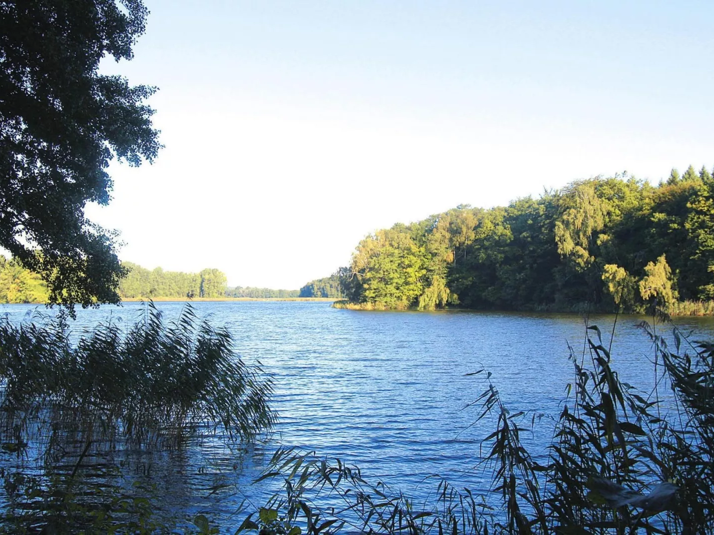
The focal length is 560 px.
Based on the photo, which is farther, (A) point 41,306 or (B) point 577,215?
(B) point 577,215

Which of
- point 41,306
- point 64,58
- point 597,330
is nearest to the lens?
point 597,330

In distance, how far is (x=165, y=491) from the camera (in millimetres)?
9170

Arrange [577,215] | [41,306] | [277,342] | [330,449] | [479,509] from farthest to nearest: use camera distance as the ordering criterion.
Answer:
[577,215]
[41,306]
[277,342]
[330,449]
[479,509]

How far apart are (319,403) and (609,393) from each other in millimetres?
14186

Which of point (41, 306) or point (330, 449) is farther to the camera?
point (41, 306)

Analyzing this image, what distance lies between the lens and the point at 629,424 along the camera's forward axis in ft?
13.8

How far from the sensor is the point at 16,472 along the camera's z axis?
30.9ft

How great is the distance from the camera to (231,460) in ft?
37.3

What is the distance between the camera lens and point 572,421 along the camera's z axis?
237 inches

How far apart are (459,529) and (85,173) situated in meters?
11.1

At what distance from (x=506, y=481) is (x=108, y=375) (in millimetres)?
9432

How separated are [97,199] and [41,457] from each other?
20.5 ft

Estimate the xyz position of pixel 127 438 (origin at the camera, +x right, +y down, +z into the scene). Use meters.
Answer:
(-4.97, 3.71, 12.22)

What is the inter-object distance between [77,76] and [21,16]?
4.26 feet

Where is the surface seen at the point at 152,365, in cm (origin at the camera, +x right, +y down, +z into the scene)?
(-446, 214, 1230)

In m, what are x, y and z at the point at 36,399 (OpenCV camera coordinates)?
(-8.04, 3.32, 14.15)

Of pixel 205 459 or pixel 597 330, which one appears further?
pixel 205 459

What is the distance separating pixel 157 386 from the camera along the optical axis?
12.0 m

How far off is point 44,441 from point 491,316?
6105cm

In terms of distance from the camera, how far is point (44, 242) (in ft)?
43.2

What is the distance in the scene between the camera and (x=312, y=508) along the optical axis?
8.61m

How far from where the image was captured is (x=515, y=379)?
70.5 feet
